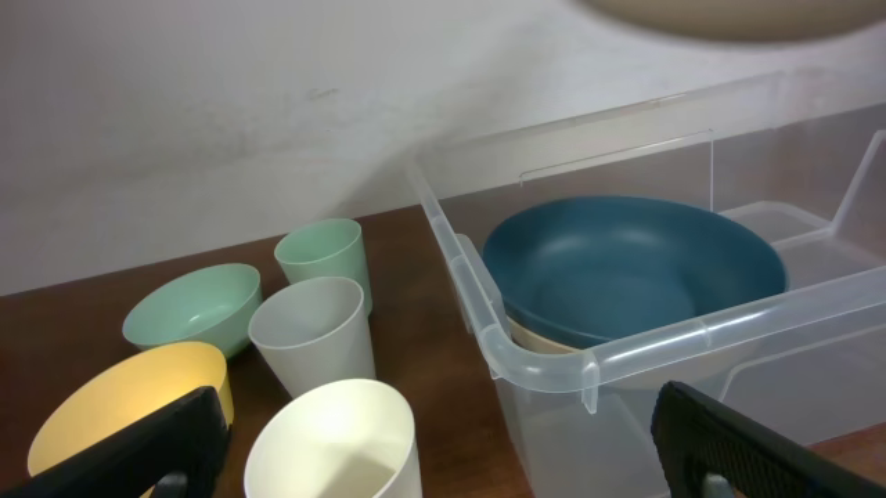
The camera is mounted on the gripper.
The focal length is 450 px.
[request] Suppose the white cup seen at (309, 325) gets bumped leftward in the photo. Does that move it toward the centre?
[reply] no
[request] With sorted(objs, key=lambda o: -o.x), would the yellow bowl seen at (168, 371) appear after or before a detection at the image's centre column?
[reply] after
